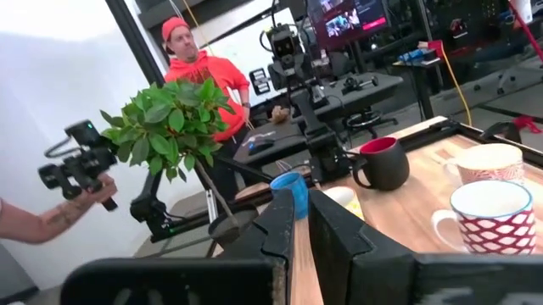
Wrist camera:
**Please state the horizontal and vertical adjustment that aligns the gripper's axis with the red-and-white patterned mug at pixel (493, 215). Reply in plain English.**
The in-plane displacement between the gripper axis and the red-and-white patterned mug at pixel (493, 215) amounts to 24.5 centimeters right and 12.8 centimeters down.

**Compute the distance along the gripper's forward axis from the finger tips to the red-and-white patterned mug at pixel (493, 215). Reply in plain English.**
Ignoring sideways offset, the red-and-white patterned mug at pixel (493, 215) is ahead of the fingertips along the gripper's axis by 18.2 centimeters.

